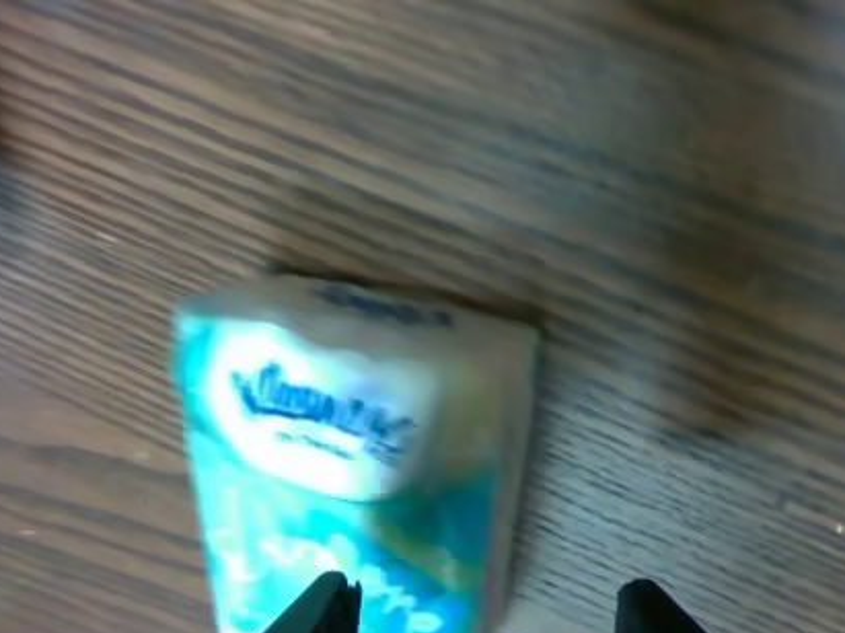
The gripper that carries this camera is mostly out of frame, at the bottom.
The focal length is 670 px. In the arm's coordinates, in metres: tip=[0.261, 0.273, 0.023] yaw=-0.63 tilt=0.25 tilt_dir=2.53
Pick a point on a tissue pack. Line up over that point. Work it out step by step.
Tissue pack: pixel (358, 494)
Spot straight below the gripper: (549, 485)
Error right in the image ≈ -0.024 m
Error up in the image ≈ 0.012 m
Image right, in the arm's axes = (cos(yaw), sin(yaw)) = (cos(-0.63), sin(-0.63)) = (0.808, -0.589)
Image up, in the arm's axes = (-sin(yaw), cos(yaw)) = (0.589, 0.808)
Move = error right × image right + error up × image up = -0.024 × (0.808, -0.589) + 0.012 × (0.589, 0.808) = (-0.012, 0.024) m
New position = tip + move = (0.261, 0.273) + (-0.012, 0.024) = (0.249, 0.297) m
Distance to move = √((-0.012)² + 0.024²) = 0.027 m
Lined up already (within 0.02 m)? 0.027 ≥ 0.02, so no
